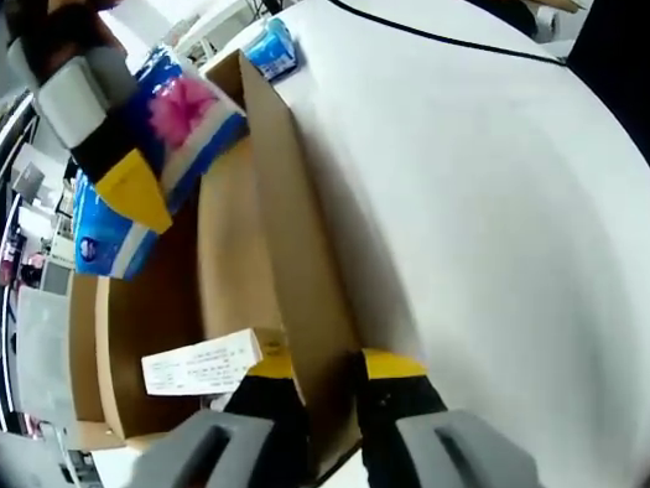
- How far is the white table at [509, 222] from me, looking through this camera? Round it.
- 13 cm.
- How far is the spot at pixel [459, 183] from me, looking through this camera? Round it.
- 15 cm.
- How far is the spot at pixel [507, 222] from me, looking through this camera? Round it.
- 13 cm.
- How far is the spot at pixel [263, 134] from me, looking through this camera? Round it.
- 14 cm.
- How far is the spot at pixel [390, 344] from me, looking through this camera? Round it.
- 14 cm.
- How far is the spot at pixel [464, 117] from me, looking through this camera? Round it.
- 16 cm.
